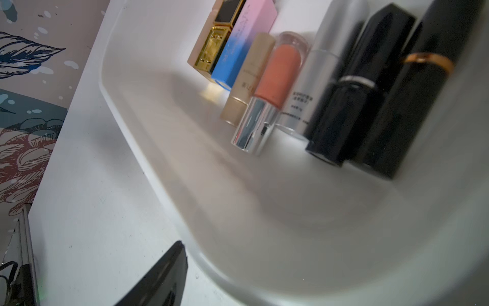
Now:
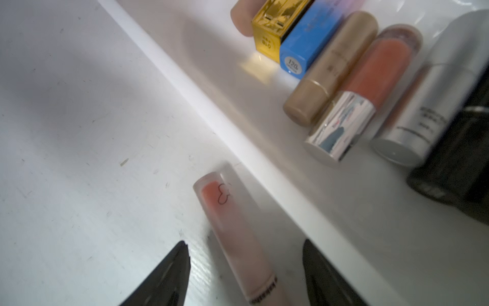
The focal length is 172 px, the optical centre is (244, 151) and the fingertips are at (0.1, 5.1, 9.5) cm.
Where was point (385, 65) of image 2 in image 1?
[275, 68]
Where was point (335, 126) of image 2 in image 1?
[245, 127]
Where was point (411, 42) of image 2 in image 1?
[294, 43]
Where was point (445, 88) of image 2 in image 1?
[314, 71]
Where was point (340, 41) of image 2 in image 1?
[247, 61]
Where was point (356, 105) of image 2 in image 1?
[259, 106]
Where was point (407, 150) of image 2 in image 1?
[290, 130]
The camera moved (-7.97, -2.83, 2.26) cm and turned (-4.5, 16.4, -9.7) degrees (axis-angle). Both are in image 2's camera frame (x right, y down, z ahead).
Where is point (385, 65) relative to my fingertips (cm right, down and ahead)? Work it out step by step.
Match in image 1: (275, 68)
Lens distortion: small
With the camera's turn undone = (275, 68) rotated by (4.5, -16.4, 9.7) degrees = (241, 55)
Shift in x = 241 - 385 = -144 px
Pixels from centre = 241 - 244 = -3 px
Depth = (focal length · move right - pixels from centre · move ahead) / shift = (172 · (-7.97) - (-3) · 2.26) / (-144) = (-1370.84 - (-6.78)) / (-144) = -1364.06 / (-144) = 9.5 cm
Right of the camera ≈ 7.8 cm
Down from the camera ≈ -4.4 cm
Offset = (right, down, depth) - fingertips = (7.8, -4.4, 9.5) - (0.1, 5.1, 9.5) = (7.7, -9.5, 0.0) cm
Between the fingers? no
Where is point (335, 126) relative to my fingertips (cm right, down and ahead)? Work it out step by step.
Match in image 1: (245, 127)
Lens distortion: small
With the camera's turn undone = (245, 127) rotated by (4.5, -16.4, 9.7) degrees = (200, 108)
Shift in x = 200 - 335 = -135 px
Pixels from centre = 200 - 244 = -44 px
Depth = (focal length · move right - pixels from centre · move ahead) / shift = (172 · (-7.97) - (-44) · 2.26) / (-135) = (-1370.84 - (-99.44)) / (-135) = -1271.4 / (-135) = 9.4 cm
Right of the camera = (x - centre x) · depth / focal length = (335 - 244) · 9.4 / 172 = 5.0 cm
Down from the camera = (y - centre y) · depth / focal length = (126 - 151) · 9.4 / 172 = -1.4 cm
Offset = (right, down, depth) - fingertips = (5.0, -1.4, 9.4) - (0.1, 5.1, 9.5) = (4.9, -6.5, -0.1) cm
Between the fingers? no
